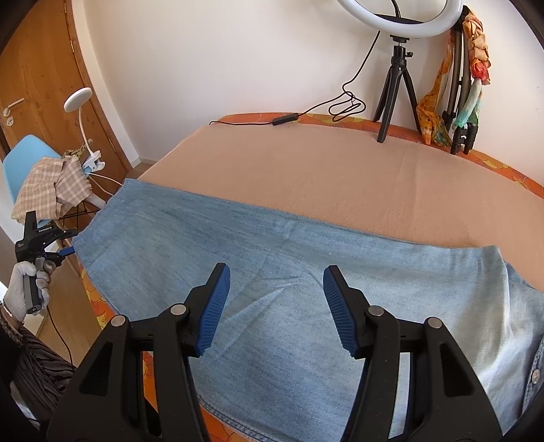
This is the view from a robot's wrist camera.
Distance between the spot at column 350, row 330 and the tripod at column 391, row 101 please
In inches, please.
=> Approx. 16.1 in.
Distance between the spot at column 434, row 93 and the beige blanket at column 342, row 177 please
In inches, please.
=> Approx. 11.5 in.
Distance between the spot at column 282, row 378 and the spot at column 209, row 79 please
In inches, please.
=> Approx. 30.2 in.
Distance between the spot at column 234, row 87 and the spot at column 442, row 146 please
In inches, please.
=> Approx. 22.9 in.
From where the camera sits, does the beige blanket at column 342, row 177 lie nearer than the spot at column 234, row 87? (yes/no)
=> Yes.
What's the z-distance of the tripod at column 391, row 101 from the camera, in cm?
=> Approx. 30.8 cm.
